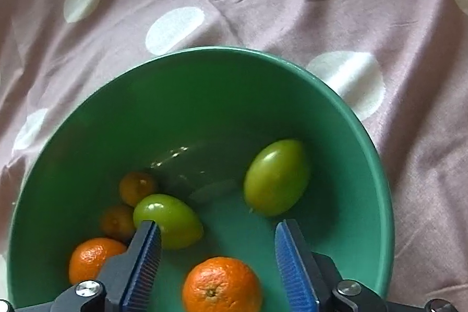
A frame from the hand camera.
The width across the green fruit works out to 4.5 cm.
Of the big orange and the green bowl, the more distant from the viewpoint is the big orange.
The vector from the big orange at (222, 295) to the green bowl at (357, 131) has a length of 10.0 cm.
